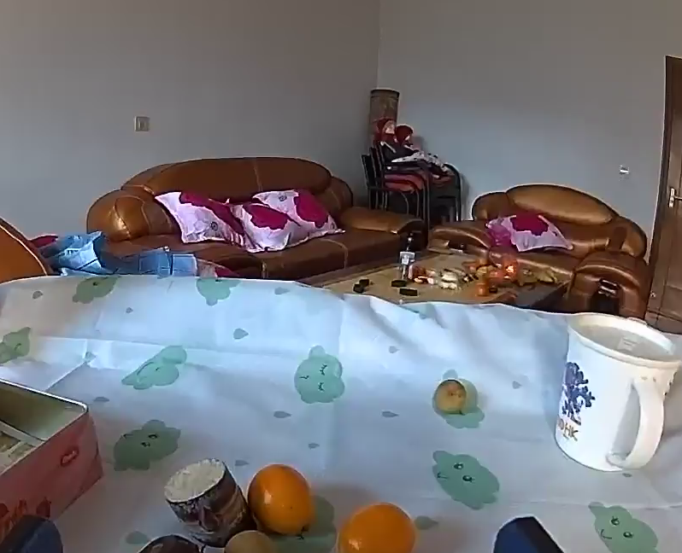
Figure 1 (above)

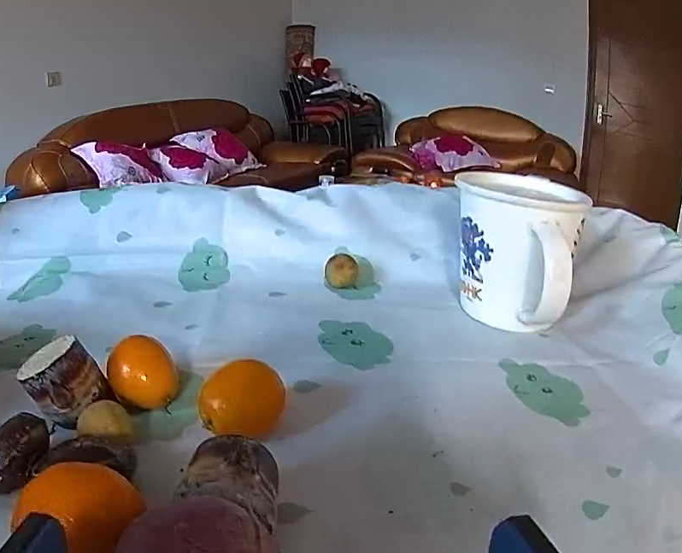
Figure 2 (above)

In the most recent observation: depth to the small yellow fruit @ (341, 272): 40 cm
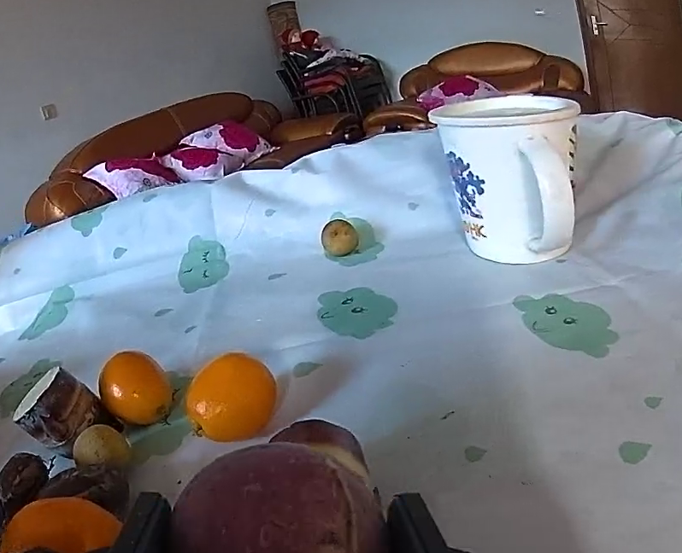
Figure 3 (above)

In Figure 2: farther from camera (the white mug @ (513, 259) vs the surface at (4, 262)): the surface at (4, 262)
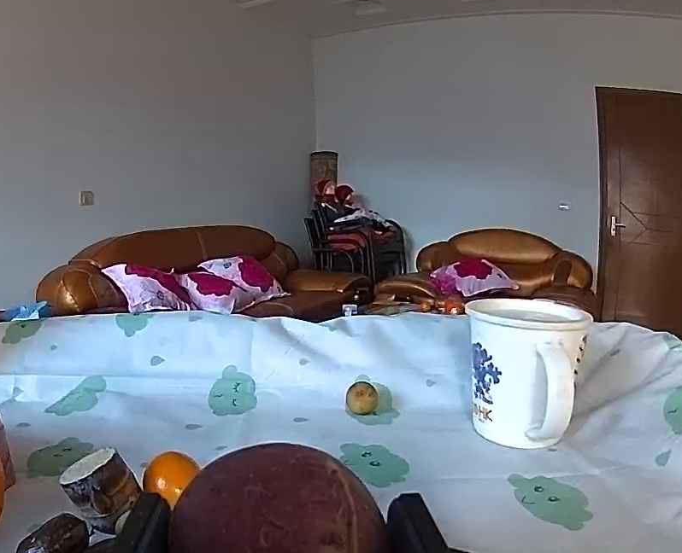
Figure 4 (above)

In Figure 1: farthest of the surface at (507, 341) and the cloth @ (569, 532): the surface at (507, 341)
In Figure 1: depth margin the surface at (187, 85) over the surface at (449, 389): 271 cm
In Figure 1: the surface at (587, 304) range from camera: 297 cm
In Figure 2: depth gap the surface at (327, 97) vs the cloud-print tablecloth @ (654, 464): 390 cm
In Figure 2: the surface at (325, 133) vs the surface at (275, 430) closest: the surface at (275, 430)
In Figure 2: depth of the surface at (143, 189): 47 cm
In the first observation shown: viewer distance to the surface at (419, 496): 30 cm
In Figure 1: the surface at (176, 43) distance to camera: 299 cm
